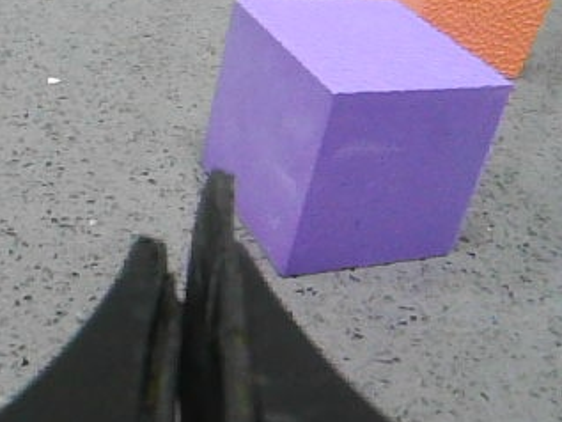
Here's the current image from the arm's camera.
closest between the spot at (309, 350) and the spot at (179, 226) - the spot at (309, 350)
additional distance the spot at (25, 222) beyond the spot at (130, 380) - 15 centimeters
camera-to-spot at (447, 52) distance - 25 centimeters
